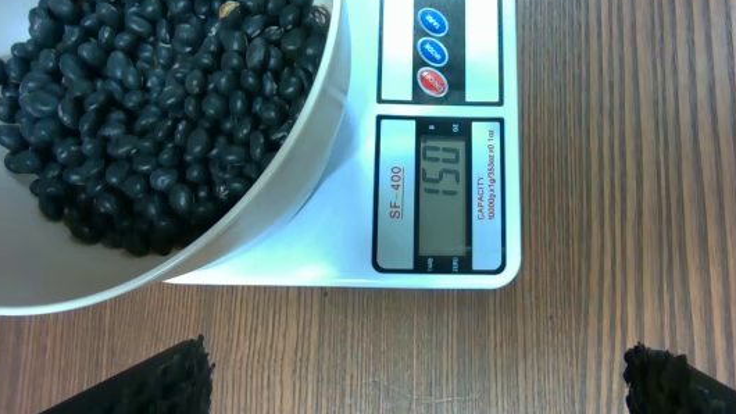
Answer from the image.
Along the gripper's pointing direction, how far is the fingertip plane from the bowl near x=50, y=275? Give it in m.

0.046 m ahead.

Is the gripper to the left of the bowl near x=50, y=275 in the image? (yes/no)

No.

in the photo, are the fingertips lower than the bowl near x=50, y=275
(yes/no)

Yes.

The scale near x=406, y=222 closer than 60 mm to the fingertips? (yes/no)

No.

